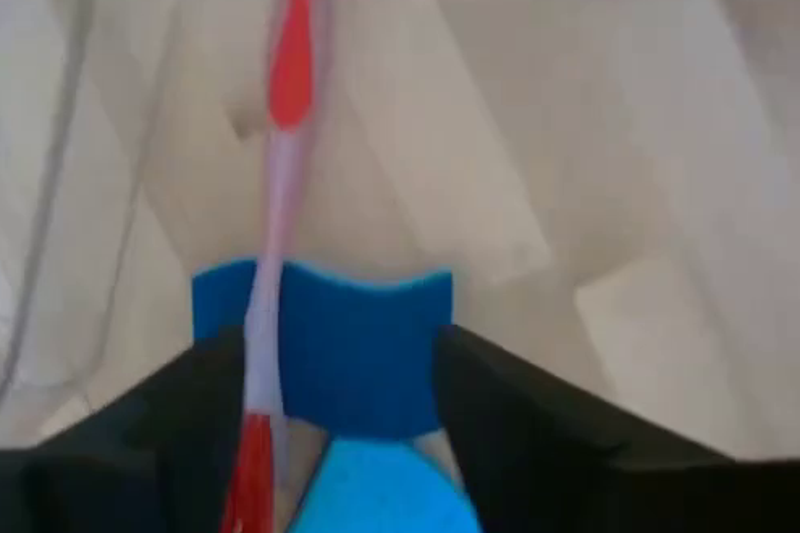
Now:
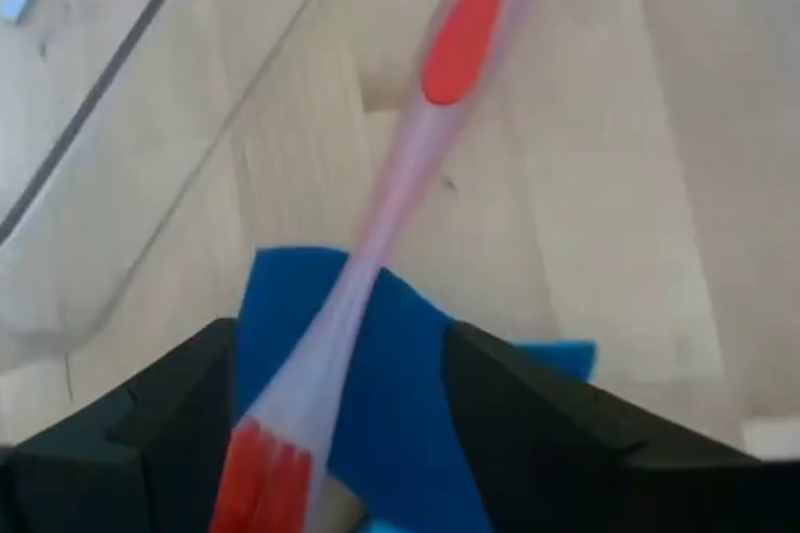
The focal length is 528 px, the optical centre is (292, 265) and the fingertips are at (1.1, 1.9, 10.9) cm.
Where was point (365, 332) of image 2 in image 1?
[288, 307]
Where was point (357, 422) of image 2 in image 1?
[302, 372]
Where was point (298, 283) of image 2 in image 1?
[227, 293]
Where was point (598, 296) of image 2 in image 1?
[449, 226]
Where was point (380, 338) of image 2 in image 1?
[299, 308]
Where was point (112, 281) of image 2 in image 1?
[97, 325]
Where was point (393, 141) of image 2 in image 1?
[265, 164]
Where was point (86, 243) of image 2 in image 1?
[66, 304]
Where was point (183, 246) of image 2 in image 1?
[137, 281]
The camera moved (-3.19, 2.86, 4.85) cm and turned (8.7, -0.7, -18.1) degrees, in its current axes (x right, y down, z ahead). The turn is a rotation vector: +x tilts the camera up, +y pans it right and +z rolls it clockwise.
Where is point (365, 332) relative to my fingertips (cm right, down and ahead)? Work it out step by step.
Match in image 1: (288, 307)
Lens distortion: small
Corrected for the turn = (288, 307) rotated by (-8.7, 0.7, 18.1) degrees = (268, 386)
Shift in x = 268 − 365 = -97 px
Pixels from centre = 268 − 292 = -24 px
Depth = (focal length × move right − pixels from centre × move ahead) / shift = (528 × (-3.19) − (-24) × 4.85) / (-97) = (-1684.32 − (-116.4)) / (-97) = -1567.92 / (-97) = 16.2 cm
Right of the camera = (x − centre x) × depth / focal length = (365 − 292) × 16.2 / 528 = 2.2 cm
Down from the camera = (y − centre y) × depth / focal length = (332 − 265) × 16.2 / 528 = 2.1 cm
From the fingertips = (right, down, depth) − fingertips = (2.2, 2.1, 16.2) − (1.1, 1.9, 10.9) = (1.1, 0.2, 5.3) cm
Between the fingers? no
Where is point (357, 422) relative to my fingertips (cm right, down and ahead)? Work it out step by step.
Match in image 1: (302, 372)
Lens distortion: small
Corrected for the turn = (302, 372) rotated by (-8.7, 0.7, 18.1) degrees = (261, 456)
Shift in x = 261 − 357 = -96 px
Pixels from centre = 261 − 292 = -31 px
Depth = (focal length × move right − pixels from centre × move ahead) / shift = (528 × (-3.19) − (-31) × 4.85) / (-96) = (-1684.32 − (-150.35)) / (-96) = -1533.97 / (-96) = 16.0 cm
Right of the camera = (x − centre x) × depth / focal length = (357 − 292) × 16.0 / 528 = 2.0 cm
Down from the camera = (y − centre y) × depth / focal length = (422 − 265) × 16.0 / 528 = 4.8 cm
From the fingertips = (right, down, depth) − fingertips = (2.0, 4.8, 16.0) − (1.1, 1.9, 10.9) = (0.9, 2.9, 5.1) cm
Between the fingers? no
